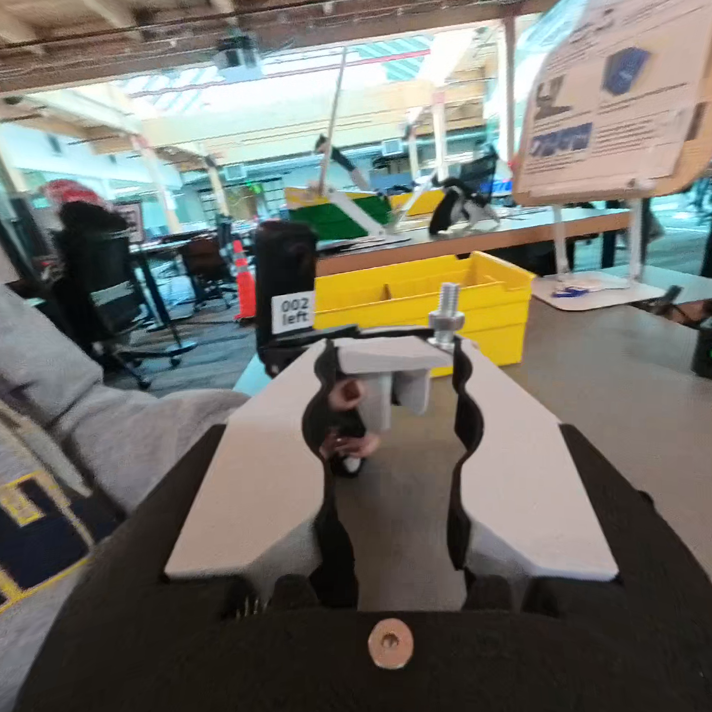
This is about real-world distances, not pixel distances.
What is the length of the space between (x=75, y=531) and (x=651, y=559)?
0.290 metres

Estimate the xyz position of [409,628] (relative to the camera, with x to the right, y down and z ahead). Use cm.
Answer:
(0.8, 3.7, 4.9)

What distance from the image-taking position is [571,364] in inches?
16.06

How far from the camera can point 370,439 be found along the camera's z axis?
10.70 inches

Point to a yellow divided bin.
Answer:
(432,296)

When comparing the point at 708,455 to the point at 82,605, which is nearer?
the point at 82,605

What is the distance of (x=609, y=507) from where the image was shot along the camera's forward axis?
6.6 cm

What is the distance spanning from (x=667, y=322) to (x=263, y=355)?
1.647ft

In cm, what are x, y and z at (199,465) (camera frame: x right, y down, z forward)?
(-3.3, 2.4, 8.5)

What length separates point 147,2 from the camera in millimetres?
5184

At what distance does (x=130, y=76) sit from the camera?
5456mm

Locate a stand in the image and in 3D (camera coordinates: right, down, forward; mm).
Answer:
(631, 68), at (382, -391, 515)

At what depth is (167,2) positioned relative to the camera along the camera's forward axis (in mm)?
5229

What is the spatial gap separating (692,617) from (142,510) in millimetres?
93

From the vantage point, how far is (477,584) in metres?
0.056

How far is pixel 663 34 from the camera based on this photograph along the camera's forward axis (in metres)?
0.476

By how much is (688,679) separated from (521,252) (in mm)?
840
